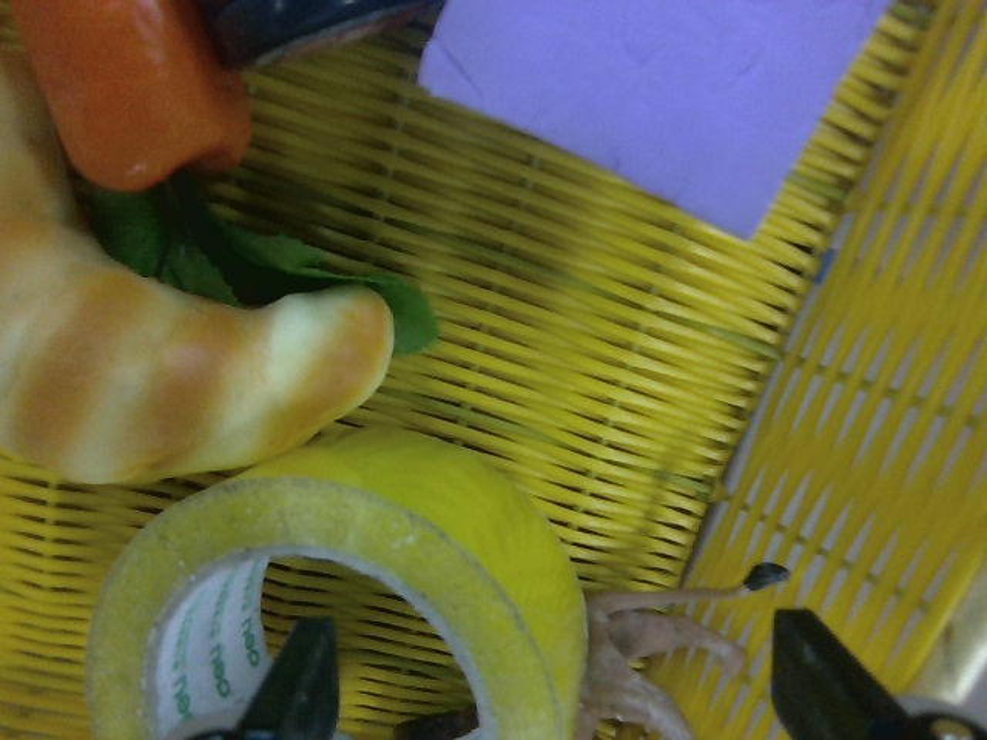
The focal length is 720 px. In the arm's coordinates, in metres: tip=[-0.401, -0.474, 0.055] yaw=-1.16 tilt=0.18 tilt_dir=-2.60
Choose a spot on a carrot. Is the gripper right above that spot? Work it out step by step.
Carrot: at (145, 104)
Going straight down, the gripper lands at: (549, 628)
Gap right in the picture ≈ -0.077 m
Gap up in the picture ≈ 0.113 m
Picture right, in the arm's axes = (cos(yaw), sin(yaw)) = (cos(-1.16), sin(-1.16)) = (0.399, -0.917)
Picture up, in the arm's axes = (-sin(yaw), cos(yaw)) = (0.917, 0.399)
Move = gap right · picture right + gap up · picture up = -0.077 · (0.399, -0.917) + 0.113 · (0.917, 0.399) = (0.073, 0.116) m
Target = tip + move = (-0.401, -0.474) + (0.073, 0.116) = (-0.328, -0.358) m
Distance to move = √(0.073² + 0.116²) = 0.137 m
Lined up (within 0.02 m)? 0.137 ≥ 0.02, so no
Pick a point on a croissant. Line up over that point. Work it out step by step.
Croissant: at (134, 378)
Going straight down, the gripper lands at: (549, 628)
Gap right in the picture ≈ -0.086 m
Gap up in the picture ≈ 0.059 m
Picture right, in the arm's axes = (cos(yaw), sin(yaw)) = (cos(-1.16), sin(-1.16)) = (0.399, -0.917)
Picture up, in the arm's axes = (-sin(yaw), cos(yaw)) = (0.917, 0.399)
Move = gap right · picture right + gap up · picture up = -0.086 · (0.399, -0.917) + 0.059 · (0.917, 0.399) = (0.020, 0.102) m
Target = tip + move = (-0.401, -0.474) + (0.020, 0.102) = (-0.381, -0.372) m
Distance to move = √(0.020² + 0.102²) = 0.104 m
Lined up to begin with (within 0.02 m)? 0.104 ≥ 0.02, so no
